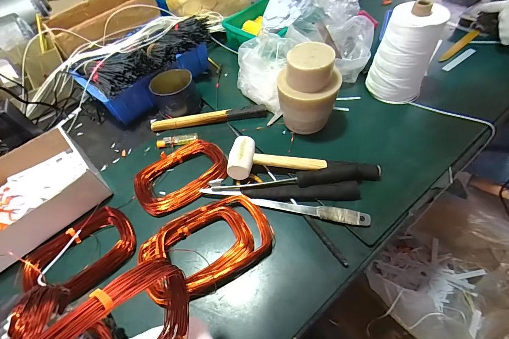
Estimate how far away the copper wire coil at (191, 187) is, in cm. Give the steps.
Edges: (139, 204), (221, 149)
Actual size: about 18.9 cm
Size in pixels = sqrt((221 - 139)^2 + (204 - 149)^2) = 99 px
Focal length: about 260 px
Distance from the camera = focal length * actual size / size in pixels = 260 * 18.9 / 99 = 49.6 cm
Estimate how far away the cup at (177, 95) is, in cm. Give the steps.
Edges: (166, 70), (184, 116)
Actual size: about 11.3 cm
Size in pixels = sqrt((184 - 166)^2 + (116 - 70)^2) = 49 px
Distance from the camera = focal length * actual size / size in pixels = 260 * 11.3 / 49 = 60.0 cm
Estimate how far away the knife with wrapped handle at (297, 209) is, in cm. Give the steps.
Edges: (203, 188), (370, 222)
Actual size: about 28.5 cm
Size in pixels = sqrt((370 - 203)^2 + (222 - 188)^2) = 170 px
Distance from the camera = focal length * actual size / size in pixels = 260 * 28.5 / 170 = 43.6 cm
